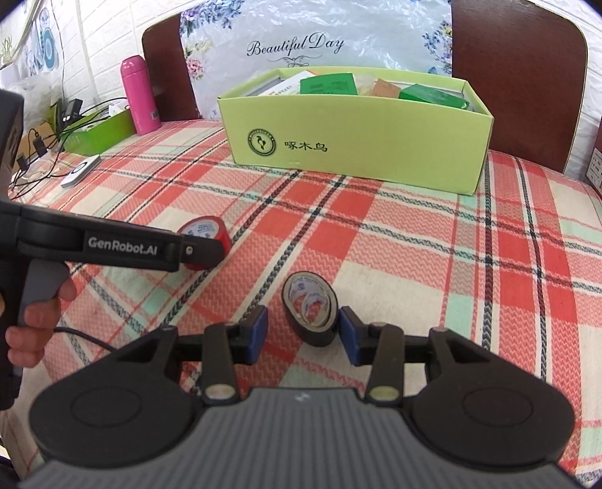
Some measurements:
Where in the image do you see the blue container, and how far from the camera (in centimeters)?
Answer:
blue container not visible
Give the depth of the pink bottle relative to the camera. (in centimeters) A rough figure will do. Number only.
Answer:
49
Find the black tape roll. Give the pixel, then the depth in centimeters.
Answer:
(310, 309), 13 cm
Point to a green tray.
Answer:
(102, 132)
